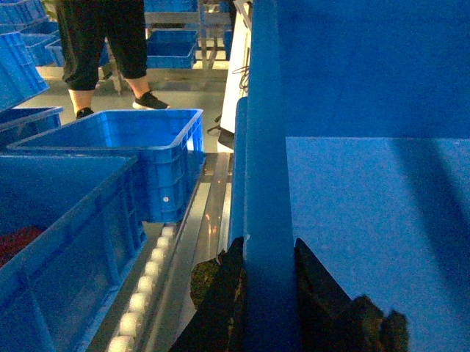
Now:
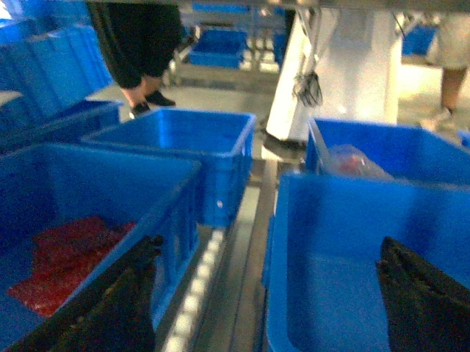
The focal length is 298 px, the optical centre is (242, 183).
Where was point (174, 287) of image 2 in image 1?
[117, 287]
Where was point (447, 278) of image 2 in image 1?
on the gripper
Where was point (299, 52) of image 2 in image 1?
[243, 45]
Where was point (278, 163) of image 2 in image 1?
[231, 155]
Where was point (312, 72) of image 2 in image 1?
hidden
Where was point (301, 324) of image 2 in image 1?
hidden
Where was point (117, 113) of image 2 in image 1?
[56, 119]
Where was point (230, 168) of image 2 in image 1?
[172, 160]
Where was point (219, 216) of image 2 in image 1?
[167, 212]
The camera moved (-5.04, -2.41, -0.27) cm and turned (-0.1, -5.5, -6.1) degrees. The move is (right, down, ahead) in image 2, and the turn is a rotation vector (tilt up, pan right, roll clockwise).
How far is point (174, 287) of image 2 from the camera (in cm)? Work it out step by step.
In image 1: (117, 287)
Lens distortion: small
Corrected for the turn = (117, 287) rotated by (0.1, 5.5, 6.1) degrees = (140, 271)
Parallax in x = 140 - 174 = -34 px
Pixels from centre = 140 - 242 = -102 px
Depth = (focal length * move right - pixels from centre * move ahead) / parallax = (298 * (-5.04) - (-102) * (-0.27)) / (-34) = (-1501.92 - 27.54) / (-34) = -1529.46 / (-34) = 45.0 cm
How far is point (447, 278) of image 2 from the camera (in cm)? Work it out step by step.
In image 1: it moves with the camera, so can't triangulate
Estimated depth ≈ 7.7 cm
